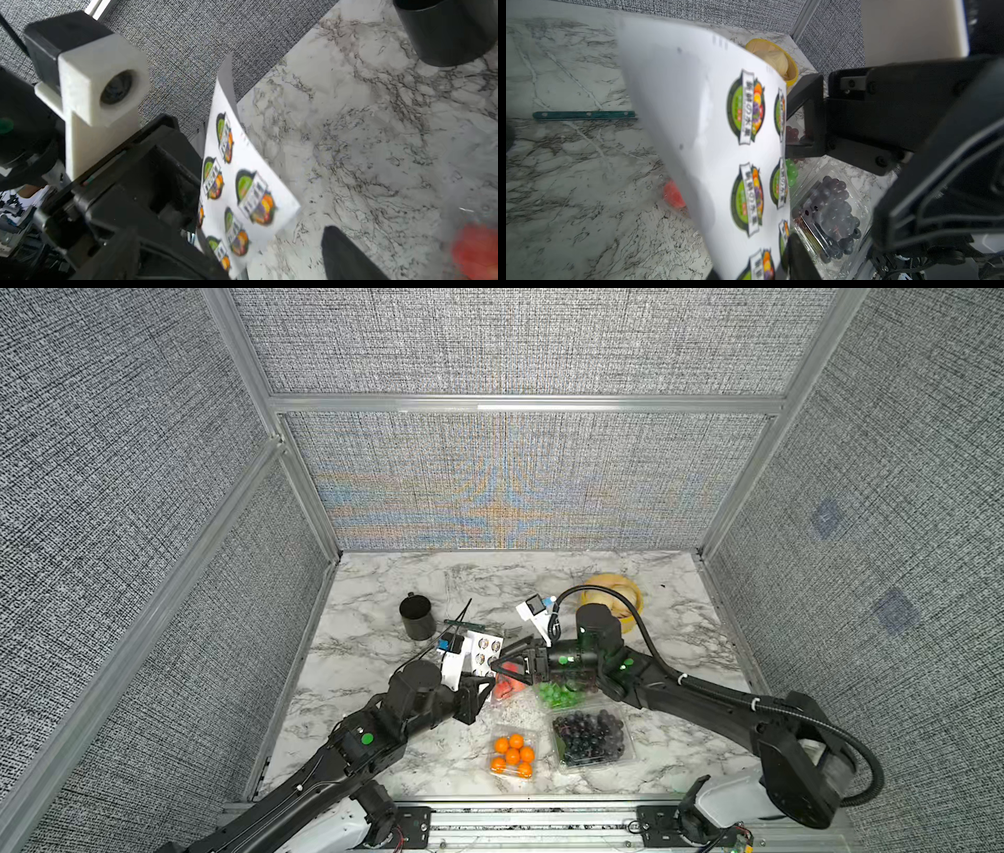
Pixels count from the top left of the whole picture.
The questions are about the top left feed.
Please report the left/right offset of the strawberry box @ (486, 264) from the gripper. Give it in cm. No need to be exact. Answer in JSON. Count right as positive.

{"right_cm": 19}

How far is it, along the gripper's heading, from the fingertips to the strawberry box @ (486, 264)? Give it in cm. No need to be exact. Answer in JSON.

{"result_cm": 5}

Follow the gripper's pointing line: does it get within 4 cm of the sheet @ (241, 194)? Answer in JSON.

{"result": true}

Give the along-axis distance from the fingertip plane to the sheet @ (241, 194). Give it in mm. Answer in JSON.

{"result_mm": 5}

